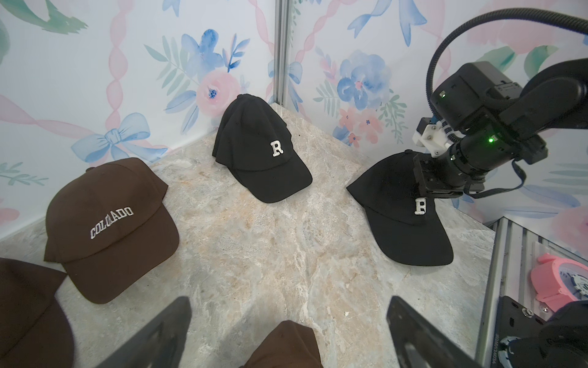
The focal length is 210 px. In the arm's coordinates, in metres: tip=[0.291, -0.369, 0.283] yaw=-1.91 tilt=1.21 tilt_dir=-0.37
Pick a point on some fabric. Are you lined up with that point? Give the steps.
Fabric: at (288, 348)
Spot straight below the gripper: (277, 352)
Offset right in the picture ~ 0.014 m
Offset up in the picture ~ 0.004 m
Picture right, in the arm's axes = (cos(yaw), sin(yaw)) = (cos(-1.91), sin(-1.91)) = (-0.333, -0.943)
Picture up, in the arm's axes = (-sin(yaw), cos(yaw)) = (0.943, -0.333)
Move = offset right * picture right + offset up * picture up = 0.014 * (-0.333, -0.943) + 0.004 * (0.943, -0.333) = (-0.001, -0.015) m
New position = tip + move = (0.291, -0.369) + (-0.001, -0.015) = (0.290, -0.384) m
Distance to move = sqrt((-0.001)**2 + (-0.015)**2) = 0.015 m
Lined up (within 0.02 m)? 0.015 < 0.02, so yes
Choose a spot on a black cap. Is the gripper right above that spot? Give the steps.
Black cap: at (254, 148)
Spot straight below the gripper: (277, 352)
Offset right in the picture ~ -0.065 m
Offset up in the picture ~ 0.357 m
Picture right, in the arm's axes = (cos(yaw), sin(yaw)) = (cos(-1.91), sin(-1.91)) = (-0.333, -0.943)
Picture up, in the arm's axes = (-sin(yaw), cos(yaw)) = (0.943, -0.333)
Move = offset right * picture right + offset up * picture up = -0.065 * (-0.333, -0.943) + 0.357 * (0.943, -0.333) = (0.358, -0.058) m
New position = tip + move = (0.291, -0.369) + (0.358, -0.058) = (0.649, -0.427) m
Distance to move = sqrt(0.358**2 + (-0.058)**2) = 0.363 m
Lined up (within 0.02 m)? 0.363 >= 0.02, so no
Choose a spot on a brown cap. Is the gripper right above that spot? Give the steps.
Brown cap: at (113, 235)
Spot straight below the gripper: (277, 352)
Offset right in the picture ~ -0.272 m
Offset up in the picture ~ 0.146 m
Picture right, in the arm's axes = (cos(yaw), sin(yaw)) = (cos(-1.91), sin(-1.91)) = (-0.333, -0.943)
Picture up, in the arm's axes = (-sin(yaw), cos(yaw)) = (0.943, -0.333)
Move = offset right * picture right + offset up * picture up = -0.272 * (-0.333, -0.943) + 0.146 * (0.943, -0.333) = (0.228, 0.208) m
New position = tip + move = (0.291, -0.369) + (0.228, 0.208) = (0.519, -0.161) m
Distance to move = sqrt(0.228**2 + 0.208**2) = 0.309 m
Lined up (within 0.02 m)? 0.309 >= 0.02, so no
